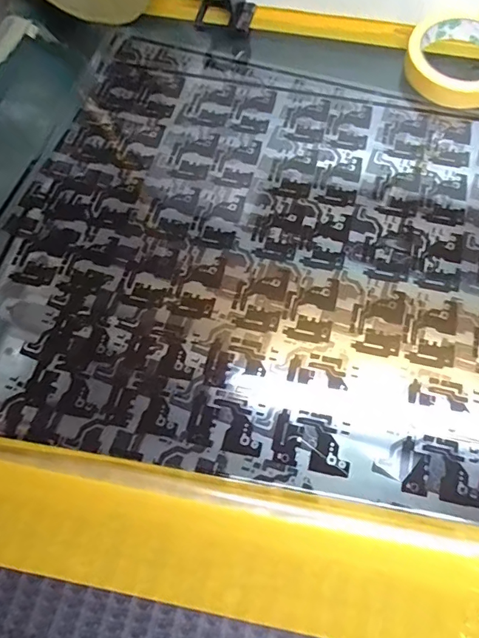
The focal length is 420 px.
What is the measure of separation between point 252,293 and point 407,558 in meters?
0.195

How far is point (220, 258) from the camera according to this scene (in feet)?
1.078

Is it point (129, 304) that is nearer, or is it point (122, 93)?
point (129, 304)

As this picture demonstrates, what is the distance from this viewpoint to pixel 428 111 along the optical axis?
349mm

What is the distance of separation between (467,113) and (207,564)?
40.7 cm

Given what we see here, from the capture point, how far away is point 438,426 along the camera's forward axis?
0.268 m

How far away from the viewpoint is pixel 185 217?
0.344m

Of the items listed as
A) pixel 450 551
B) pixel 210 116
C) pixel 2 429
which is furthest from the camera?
pixel 210 116

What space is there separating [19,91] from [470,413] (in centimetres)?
53.0

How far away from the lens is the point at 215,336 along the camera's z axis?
0.311 m

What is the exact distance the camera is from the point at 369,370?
28.6 cm

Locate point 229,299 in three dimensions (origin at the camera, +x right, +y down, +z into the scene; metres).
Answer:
(-0.005, -0.016, 0.317)

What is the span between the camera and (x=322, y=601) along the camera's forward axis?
0.247 m

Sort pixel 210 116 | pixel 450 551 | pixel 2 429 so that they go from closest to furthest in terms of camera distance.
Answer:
pixel 450 551 → pixel 2 429 → pixel 210 116

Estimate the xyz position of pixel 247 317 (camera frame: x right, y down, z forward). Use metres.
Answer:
(0.008, -0.003, 0.312)

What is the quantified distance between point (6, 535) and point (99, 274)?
17.7 cm

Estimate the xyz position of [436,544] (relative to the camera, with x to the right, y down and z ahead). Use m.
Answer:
(0.118, 0.133, 0.245)

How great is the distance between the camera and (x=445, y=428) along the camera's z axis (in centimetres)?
26.7

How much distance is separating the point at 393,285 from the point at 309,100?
0.632 feet

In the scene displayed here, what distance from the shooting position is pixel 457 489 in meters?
0.256

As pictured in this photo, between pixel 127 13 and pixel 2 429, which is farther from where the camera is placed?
pixel 127 13

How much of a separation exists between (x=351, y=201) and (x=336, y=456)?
19.5cm

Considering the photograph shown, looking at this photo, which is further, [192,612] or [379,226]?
[379,226]
